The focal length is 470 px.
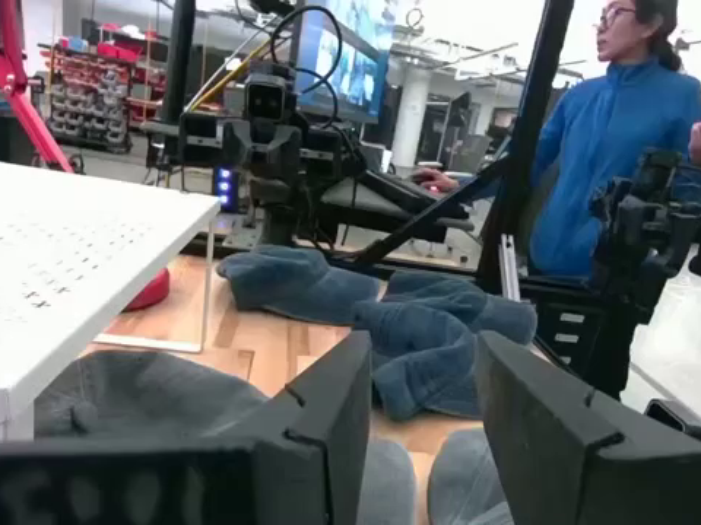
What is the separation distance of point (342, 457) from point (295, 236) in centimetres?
69.0

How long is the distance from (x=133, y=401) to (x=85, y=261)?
10.6cm

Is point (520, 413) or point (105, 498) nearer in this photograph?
point (105, 498)

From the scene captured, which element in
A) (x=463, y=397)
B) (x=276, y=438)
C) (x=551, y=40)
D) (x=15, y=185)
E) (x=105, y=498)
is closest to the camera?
(x=105, y=498)

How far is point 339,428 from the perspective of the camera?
0.069 metres

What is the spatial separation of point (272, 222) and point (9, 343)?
1.942ft

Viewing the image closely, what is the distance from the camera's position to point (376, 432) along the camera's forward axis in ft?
1.235

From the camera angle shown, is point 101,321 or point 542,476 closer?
point 542,476

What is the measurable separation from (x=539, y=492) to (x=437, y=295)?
44.7 cm

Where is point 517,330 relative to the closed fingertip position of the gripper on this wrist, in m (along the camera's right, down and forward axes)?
(0.154, 0.050, 0.364)

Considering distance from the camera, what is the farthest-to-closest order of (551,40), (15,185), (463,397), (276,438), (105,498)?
1. (551,40)
2. (463,397)
3. (15,185)
4. (276,438)
5. (105,498)

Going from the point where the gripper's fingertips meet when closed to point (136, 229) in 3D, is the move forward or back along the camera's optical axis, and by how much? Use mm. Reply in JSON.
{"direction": "forward", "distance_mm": 153}

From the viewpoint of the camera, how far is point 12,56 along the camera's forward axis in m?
0.515

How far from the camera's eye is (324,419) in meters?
0.066

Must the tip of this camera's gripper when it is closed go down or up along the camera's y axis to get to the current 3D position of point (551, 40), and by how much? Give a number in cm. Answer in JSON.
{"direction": "up", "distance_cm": 32.6}

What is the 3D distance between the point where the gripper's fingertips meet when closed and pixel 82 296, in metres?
0.139

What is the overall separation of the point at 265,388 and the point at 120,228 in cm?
20.2

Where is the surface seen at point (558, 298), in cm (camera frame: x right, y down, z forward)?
(33.2, 5.7, 72.9)

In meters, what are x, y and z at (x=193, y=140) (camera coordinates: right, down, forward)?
(-0.174, -0.136, 0.541)

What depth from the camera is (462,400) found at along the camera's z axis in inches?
16.23

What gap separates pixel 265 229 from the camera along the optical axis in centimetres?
74.4

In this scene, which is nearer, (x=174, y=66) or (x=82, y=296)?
(x=82, y=296)

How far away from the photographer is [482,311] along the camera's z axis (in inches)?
18.76

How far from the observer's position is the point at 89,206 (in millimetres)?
289

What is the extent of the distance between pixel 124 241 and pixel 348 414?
0.669ft

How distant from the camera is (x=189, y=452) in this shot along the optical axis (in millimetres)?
36

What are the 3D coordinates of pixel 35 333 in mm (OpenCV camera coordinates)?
(-100, 23, 157)
